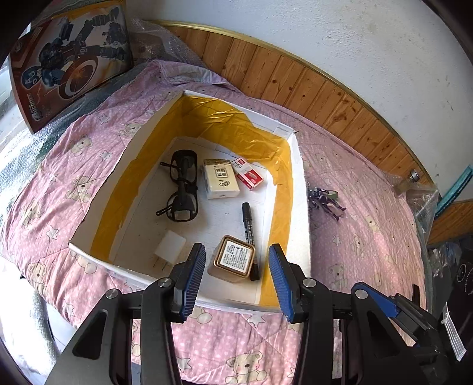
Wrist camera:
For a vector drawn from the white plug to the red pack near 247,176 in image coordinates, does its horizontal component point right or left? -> Right
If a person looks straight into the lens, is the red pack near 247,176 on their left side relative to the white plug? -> Yes
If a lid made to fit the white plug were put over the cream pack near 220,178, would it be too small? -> Yes
